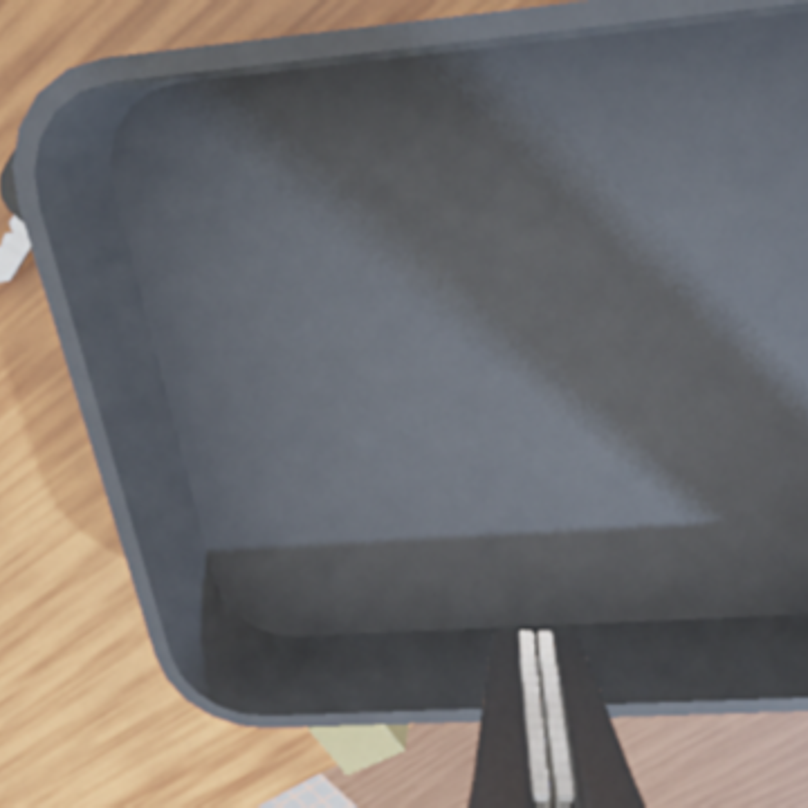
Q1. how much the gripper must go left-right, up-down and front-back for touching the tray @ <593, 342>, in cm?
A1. Right by 2.9 centimetres; up by 1.3 centimetres; forward by 14.0 centimetres

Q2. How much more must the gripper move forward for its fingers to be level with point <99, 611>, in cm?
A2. 15.1 centimetres

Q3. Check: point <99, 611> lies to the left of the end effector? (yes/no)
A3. Yes

